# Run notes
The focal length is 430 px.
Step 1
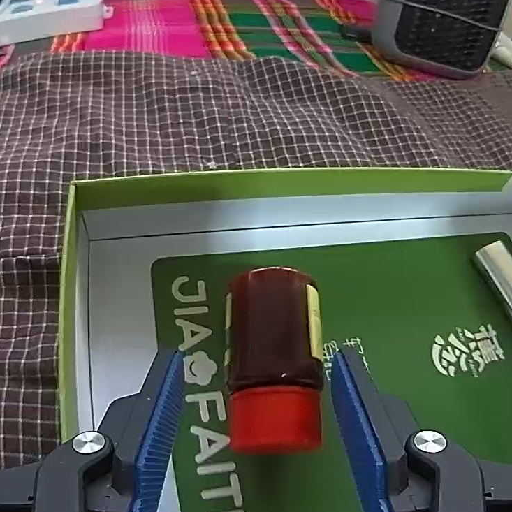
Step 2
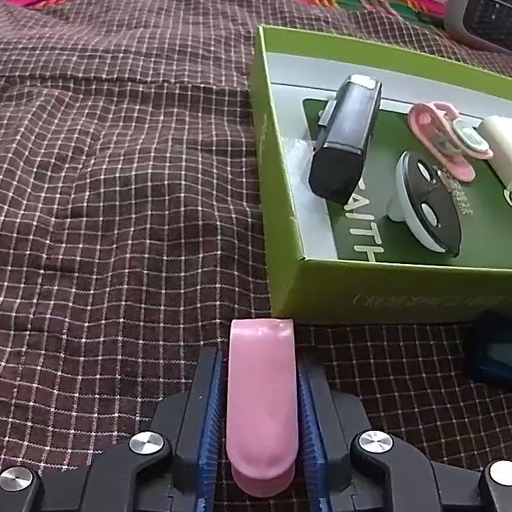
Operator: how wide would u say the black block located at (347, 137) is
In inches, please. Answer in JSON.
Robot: {"estimate_in": 0.8}
